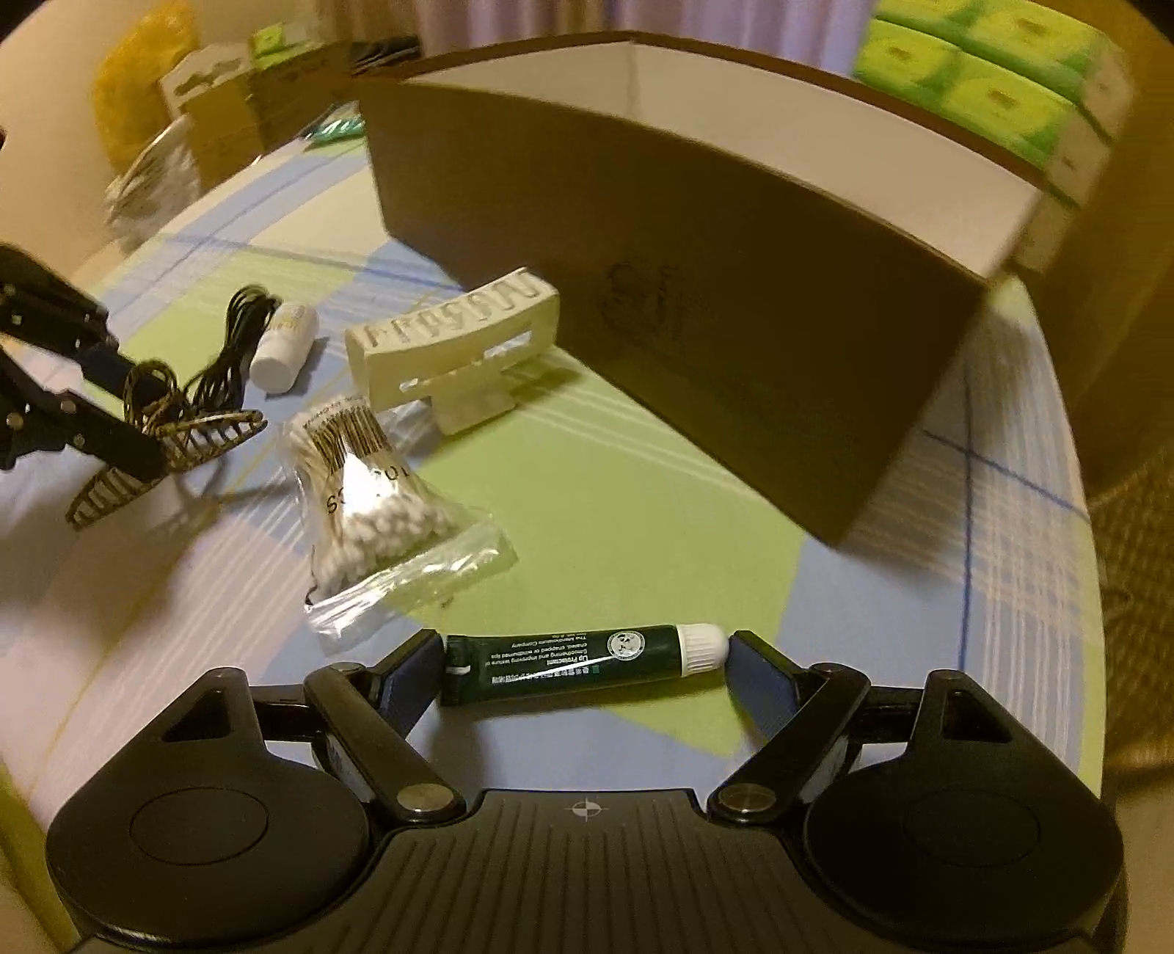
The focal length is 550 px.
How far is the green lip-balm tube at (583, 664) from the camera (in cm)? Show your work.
Physical span ≈ 1.5 cm
Opposite edges: (582, 631), (585, 689)
Span in the image = √((585 − 582)² + (689 − 631)²) = 58 px
Depth = focal length × physical span / span in the image = 550 × 1.5 / 58 = 14.2 cm
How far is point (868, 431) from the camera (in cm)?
14.4
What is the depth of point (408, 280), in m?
0.290
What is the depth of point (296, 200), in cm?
37.7
